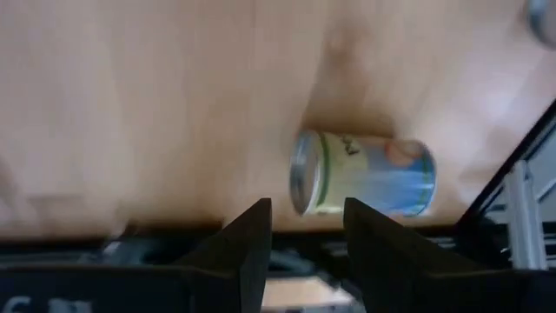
Quick sanity check: is the can seen at column 377, row 169 closer than 5 centimetres to the end effector tips? (Y/N) N.
